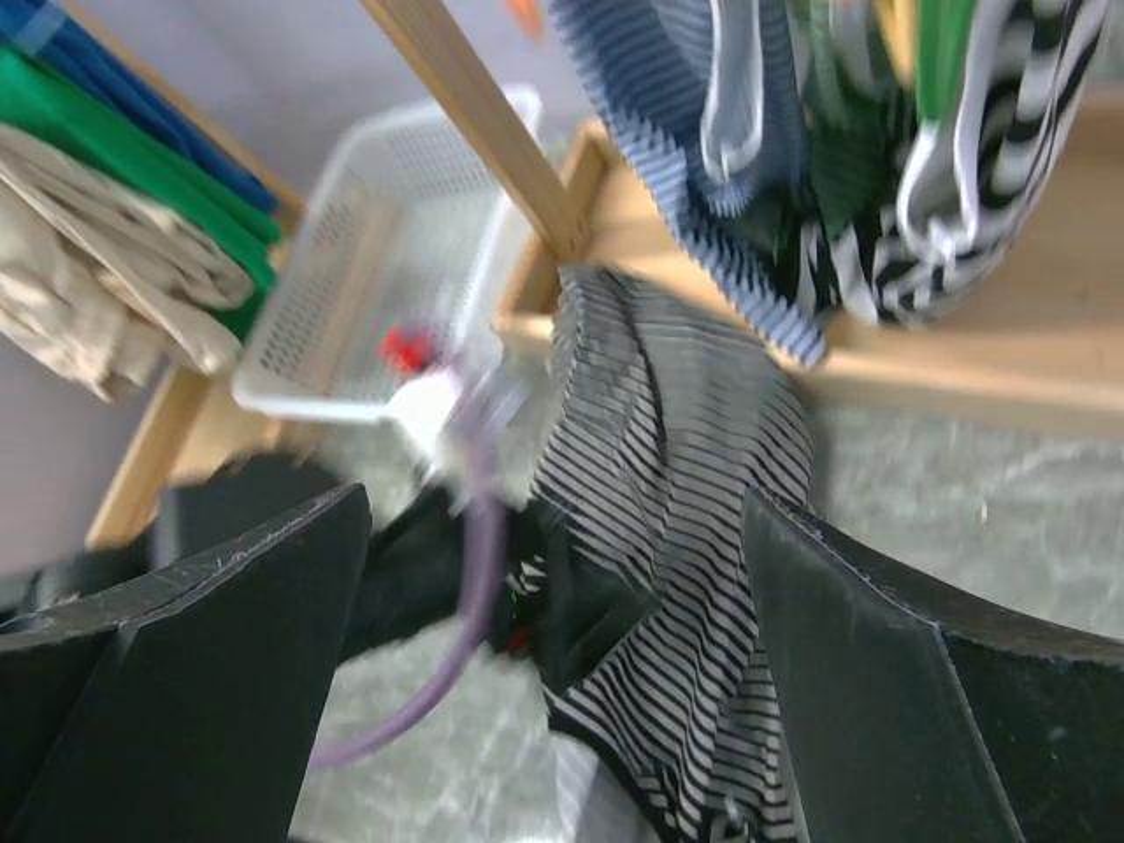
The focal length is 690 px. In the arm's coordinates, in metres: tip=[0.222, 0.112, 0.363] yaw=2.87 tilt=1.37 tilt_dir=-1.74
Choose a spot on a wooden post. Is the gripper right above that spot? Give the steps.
Wooden post: at (424, 30)
Where the gripper would land: (820, 678)
Offset right in the image ≈ -0.155 m
Offset up in the image ≈ 0.389 m
Image right, in the arm's axes = (cos(yaw), sin(yaw)) = (cos(2.87), sin(2.87)) = (-0.963, 0.268)
Image up, in the arm's axes = (-sin(yaw), cos(yaw)) = (-0.268, -0.963)
Move = offset right · image right + offset up · image up = -0.155 · (-0.963, 0.268) + 0.389 · (-0.268, -0.963) = (0.045, -0.416) m
Goal = tip + move = (0.222, 0.112) + (0.045, -0.416) = (0.267, -0.304) m
Distance to move = √(0.045² + (-0.416)²) = 0.418 m
Lined up (within 0.02 m)? 0.418 ≥ 0.02, so no
